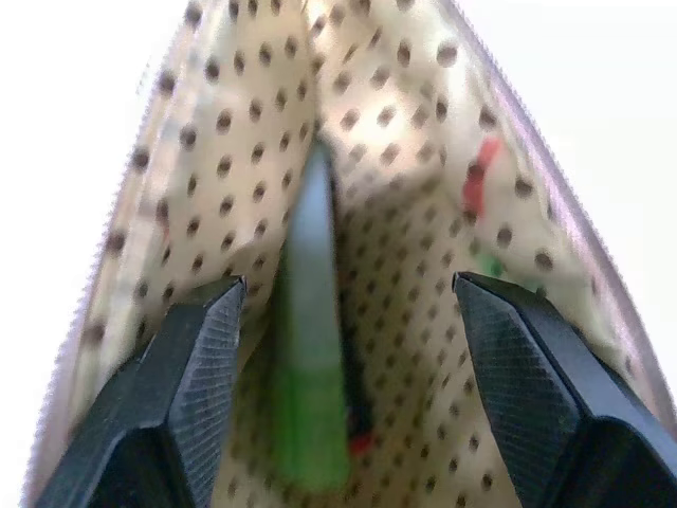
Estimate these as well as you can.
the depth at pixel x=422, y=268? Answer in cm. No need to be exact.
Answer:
14 cm
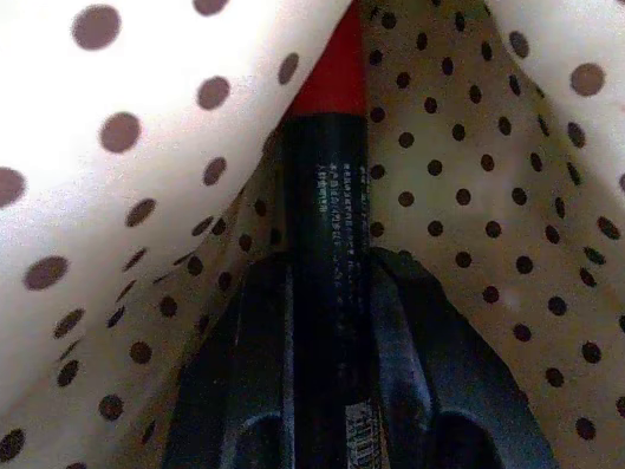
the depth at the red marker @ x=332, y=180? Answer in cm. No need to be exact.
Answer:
9 cm
